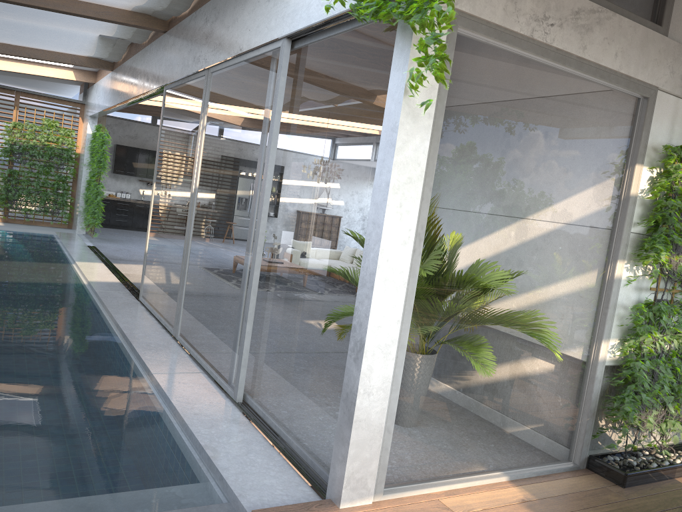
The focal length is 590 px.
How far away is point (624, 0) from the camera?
3.70 metres

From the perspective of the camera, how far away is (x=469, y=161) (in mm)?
3274

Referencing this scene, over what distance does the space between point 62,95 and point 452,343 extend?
13.7 metres

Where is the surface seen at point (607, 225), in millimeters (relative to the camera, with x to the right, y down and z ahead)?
(1776, -207, 3942)

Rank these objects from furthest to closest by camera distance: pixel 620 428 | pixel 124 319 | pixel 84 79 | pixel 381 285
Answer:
pixel 84 79 → pixel 124 319 → pixel 620 428 → pixel 381 285

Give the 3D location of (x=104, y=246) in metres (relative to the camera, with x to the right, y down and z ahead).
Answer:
(-4.95, -0.20, 12.34)

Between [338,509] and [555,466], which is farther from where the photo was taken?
[555,466]

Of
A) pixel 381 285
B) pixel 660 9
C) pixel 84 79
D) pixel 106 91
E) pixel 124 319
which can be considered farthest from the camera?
pixel 84 79

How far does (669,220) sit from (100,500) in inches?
151

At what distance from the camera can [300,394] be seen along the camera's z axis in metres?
3.81

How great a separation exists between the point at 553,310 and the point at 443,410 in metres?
1.01

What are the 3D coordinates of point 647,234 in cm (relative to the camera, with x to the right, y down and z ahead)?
(215, -15, 414)

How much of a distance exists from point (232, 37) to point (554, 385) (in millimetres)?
3899

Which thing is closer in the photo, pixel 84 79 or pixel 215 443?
pixel 215 443

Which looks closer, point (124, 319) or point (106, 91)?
point (124, 319)

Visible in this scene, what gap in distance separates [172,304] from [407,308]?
150 inches

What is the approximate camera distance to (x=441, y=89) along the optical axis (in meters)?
3.05

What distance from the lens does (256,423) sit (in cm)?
414

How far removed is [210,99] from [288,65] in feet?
5.25

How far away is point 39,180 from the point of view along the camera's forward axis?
1406cm

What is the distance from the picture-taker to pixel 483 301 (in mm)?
3486

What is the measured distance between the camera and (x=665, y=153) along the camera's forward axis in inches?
152

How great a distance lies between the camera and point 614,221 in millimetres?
3972
